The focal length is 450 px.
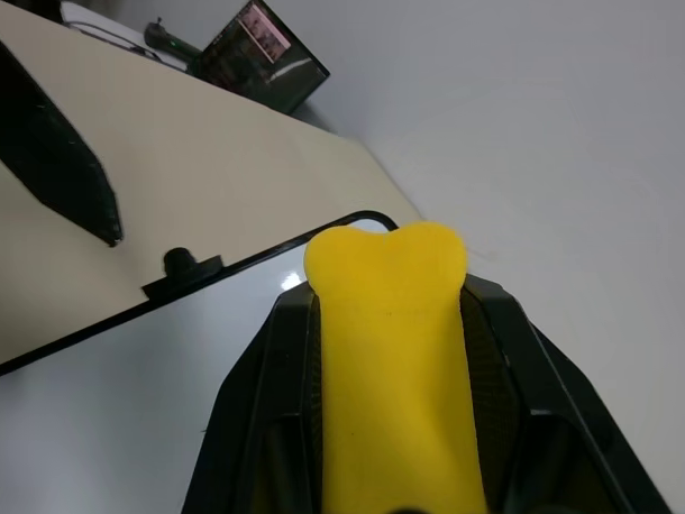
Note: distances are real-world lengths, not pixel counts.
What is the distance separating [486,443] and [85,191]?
5.59 inches

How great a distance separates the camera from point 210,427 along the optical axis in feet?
0.20

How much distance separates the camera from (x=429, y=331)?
0.292 feet

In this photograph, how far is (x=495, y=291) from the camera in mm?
88

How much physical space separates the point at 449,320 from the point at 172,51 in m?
1.03

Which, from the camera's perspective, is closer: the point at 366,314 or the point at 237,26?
the point at 366,314

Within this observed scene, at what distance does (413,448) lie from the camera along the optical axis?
79 mm

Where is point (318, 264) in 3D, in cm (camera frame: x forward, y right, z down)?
(9.8, -0.5, 0.2)

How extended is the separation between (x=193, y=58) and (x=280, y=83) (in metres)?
0.26

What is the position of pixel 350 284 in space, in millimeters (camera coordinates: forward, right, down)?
(95, 2, 6)

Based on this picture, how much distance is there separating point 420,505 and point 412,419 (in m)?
0.01

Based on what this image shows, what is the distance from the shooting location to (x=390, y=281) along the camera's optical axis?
9.5cm

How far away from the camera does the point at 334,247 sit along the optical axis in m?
0.10

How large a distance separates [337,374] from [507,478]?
34 millimetres

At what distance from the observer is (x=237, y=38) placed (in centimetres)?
88.0

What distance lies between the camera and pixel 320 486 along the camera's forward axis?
7.0 cm

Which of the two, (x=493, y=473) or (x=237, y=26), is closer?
(x=493, y=473)

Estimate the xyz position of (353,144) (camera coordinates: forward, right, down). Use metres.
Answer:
(0.797, 0.019, -0.203)

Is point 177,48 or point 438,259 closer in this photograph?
point 438,259

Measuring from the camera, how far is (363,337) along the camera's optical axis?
0.292ft
